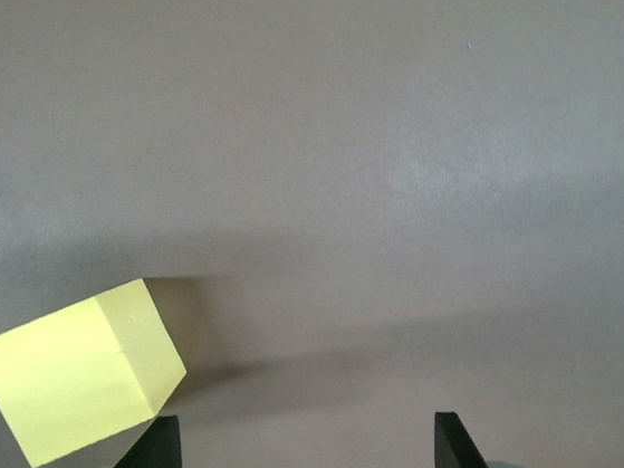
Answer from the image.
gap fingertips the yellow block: 4 inches
